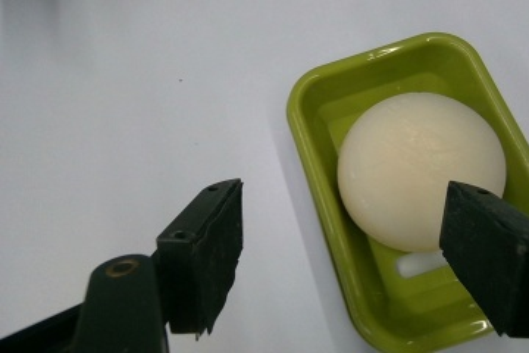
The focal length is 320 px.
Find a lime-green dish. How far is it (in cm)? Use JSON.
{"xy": [416, 314], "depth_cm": 13.8}
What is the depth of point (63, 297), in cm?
17.2
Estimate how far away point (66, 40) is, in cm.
22.3
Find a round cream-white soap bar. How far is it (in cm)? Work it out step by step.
Location: (420, 143)
Edge pixels: (354, 221), (476, 115)
Apparent size = √((476 − 354)² + (221 − 115)²) = 162 px
Physical size ≈ 6.5 cm
Depth = focal length × physical size / apparent size = 320 × 6.5 / 162 = 12.8 cm
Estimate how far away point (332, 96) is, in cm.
16.3
